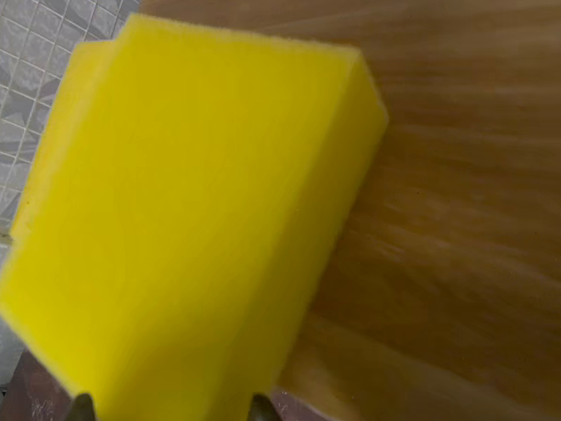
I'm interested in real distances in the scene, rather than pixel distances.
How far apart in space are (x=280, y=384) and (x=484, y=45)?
3.39 inches

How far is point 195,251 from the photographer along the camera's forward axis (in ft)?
0.324

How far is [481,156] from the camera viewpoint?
0.109 meters

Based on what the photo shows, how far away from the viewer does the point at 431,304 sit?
0.356ft

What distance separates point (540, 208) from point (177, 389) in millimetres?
74

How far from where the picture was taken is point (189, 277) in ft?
0.321

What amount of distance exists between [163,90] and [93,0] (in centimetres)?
63.9

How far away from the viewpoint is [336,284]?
0.121 meters

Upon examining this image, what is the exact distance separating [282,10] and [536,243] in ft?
0.313

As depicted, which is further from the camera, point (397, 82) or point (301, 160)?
point (397, 82)

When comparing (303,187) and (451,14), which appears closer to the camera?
(303,187)

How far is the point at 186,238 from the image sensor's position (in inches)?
3.93

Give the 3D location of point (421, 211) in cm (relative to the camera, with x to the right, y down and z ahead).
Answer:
(2.8, -0.1, 11.3)

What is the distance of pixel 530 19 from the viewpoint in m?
0.109

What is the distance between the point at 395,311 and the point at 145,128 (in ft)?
0.217

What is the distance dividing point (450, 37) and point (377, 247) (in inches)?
1.90

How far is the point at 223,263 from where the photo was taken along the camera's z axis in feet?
0.317

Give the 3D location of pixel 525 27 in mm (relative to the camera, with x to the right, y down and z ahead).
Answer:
(49, -36, 109)

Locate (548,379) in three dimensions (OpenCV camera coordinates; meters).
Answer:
(0.042, 0.025, 0.096)

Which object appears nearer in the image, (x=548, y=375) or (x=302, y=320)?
(x=548, y=375)

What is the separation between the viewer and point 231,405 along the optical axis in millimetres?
101
